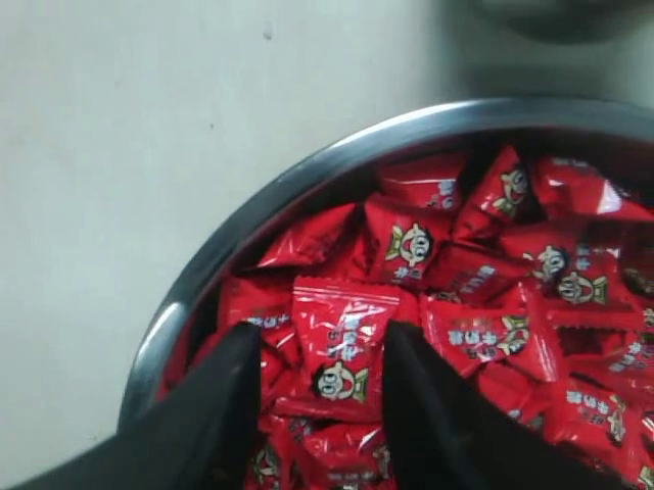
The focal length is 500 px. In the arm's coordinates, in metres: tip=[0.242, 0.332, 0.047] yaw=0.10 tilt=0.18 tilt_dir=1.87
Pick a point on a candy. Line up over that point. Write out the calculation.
Candy: at (423, 183)
Where the gripper would land: (325, 310)
Gap right in the picture ≈ 0.028 m
Gap up in the picture ≈ 0.038 m
Picture right, in the arm's axes = (cos(yaw), sin(yaw)) = (cos(0.10), sin(0.10)) = (0.995, 0.100)
Picture up, in the arm's axes = (-sin(yaw), cos(yaw)) = (-0.100, 0.995)
Move = gap right * picture right + gap up * picture up = 0.028 * (0.995, 0.100) + 0.038 * (-0.100, 0.995) = (0.024, 0.041) m
Target = tip + move = (0.242, 0.332) + (0.024, 0.041) = (0.266, 0.373) m
Length of the move = sqrt(0.024^2 + 0.041^2) = 0.048 m
Lined up already (within 0.02 m)? 0.048 >= 0.02, so no
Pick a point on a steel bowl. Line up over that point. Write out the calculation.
Steel bowl: at (607, 133)
Where the gripper would land: (325, 310)
Gap right in the picture ≈ 0.073 m
Gap up in the picture ≈ 0.055 m
Picture right, in the arm's axes = (cos(yaw), sin(yaw)) = (cos(0.10), sin(0.10)) = (0.995, 0.100)
Picture up, in the arm's axes = (-sin(yaw), cos(yaw)) = (-0.100, 0.995)
Move = gap right * picture right + gap up * picture up = 0.073 * (0.995, 0.100) + 0.055 * (-0.100, 0.995) = (0.067, 0.062) m
Target = tip + move = (0.242, 0.332) + (0.067, 0.062) = (0.309, 0.394) m
Length of the move = sqrt(0.067^2 + 0.062^2) = 0.091 m
Lined up already (within 0.02 m)? 0.091 >= 0.02, so no
